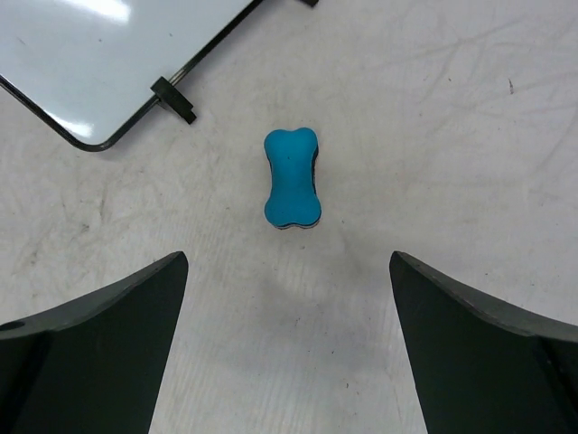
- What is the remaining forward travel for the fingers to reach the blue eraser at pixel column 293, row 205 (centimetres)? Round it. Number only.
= 8
